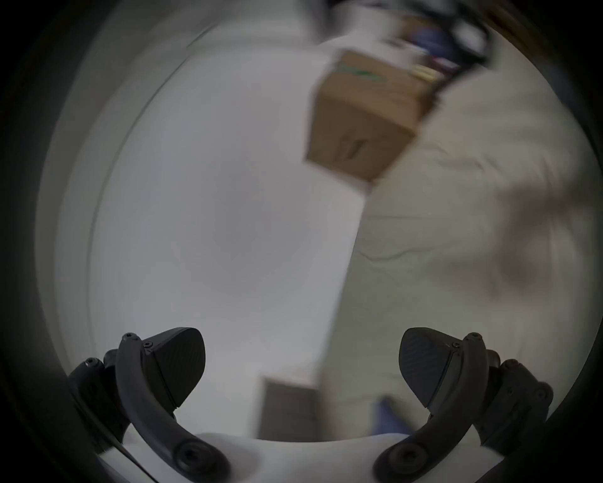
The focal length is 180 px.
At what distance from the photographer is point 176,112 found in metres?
1.142

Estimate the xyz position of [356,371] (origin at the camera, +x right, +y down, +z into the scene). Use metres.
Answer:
(0.214, 0.509, 0.563)

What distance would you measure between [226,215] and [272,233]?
1.102ft

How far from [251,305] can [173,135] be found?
1579 mm

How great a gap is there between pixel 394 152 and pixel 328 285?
0.865m

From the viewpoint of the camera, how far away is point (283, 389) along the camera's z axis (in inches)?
34.27

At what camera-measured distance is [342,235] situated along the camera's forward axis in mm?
1115

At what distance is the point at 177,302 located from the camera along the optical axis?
41.04 inches

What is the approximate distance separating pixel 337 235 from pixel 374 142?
1.948 ft

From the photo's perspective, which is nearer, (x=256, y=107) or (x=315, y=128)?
(x=315, y=128)

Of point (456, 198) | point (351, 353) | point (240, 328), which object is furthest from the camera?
point (240, 328)

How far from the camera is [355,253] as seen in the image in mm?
1058

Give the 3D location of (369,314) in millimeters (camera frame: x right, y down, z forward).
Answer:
(265, 282, 628)

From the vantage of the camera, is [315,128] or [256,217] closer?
[315,128]

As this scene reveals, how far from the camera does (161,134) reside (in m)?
1.121

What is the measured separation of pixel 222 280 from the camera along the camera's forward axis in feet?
3.542

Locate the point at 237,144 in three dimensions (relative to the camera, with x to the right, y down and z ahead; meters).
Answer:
(-0.471, -0.718, 1.129)

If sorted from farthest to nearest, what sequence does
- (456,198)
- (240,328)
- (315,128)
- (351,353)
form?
(240,328)
(315,128)
(351,353)
(456,198)

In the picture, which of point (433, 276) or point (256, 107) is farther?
point (256, 107)

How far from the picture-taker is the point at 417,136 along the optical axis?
56.3 centimetres

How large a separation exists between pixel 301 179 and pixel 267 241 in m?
0.462

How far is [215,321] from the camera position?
1.056 metres

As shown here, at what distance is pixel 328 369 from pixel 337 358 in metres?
0.154
